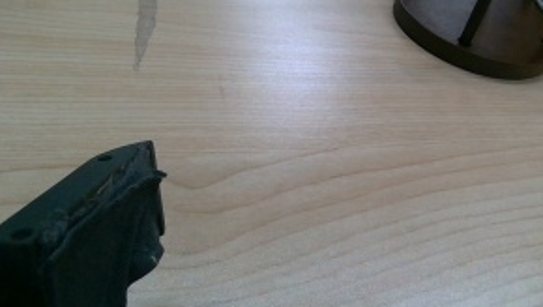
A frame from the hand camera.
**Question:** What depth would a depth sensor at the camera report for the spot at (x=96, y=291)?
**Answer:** 6.9 centimeters

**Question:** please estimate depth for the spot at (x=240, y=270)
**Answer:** 12.5 centimeters

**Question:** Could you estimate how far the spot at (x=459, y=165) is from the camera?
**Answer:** 16.7 centimeters

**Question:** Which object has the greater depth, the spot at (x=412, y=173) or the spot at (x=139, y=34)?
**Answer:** the spot at (x=139, y=34)

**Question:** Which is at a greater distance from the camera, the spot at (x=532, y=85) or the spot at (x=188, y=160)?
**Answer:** the spot at (x=532, y=85)

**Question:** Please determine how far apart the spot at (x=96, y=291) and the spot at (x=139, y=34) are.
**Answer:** 15.7 centimeters

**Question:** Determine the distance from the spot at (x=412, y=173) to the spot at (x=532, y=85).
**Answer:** 12.1 centimeters

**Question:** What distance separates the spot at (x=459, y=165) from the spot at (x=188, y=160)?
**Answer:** 11.2 centimeters

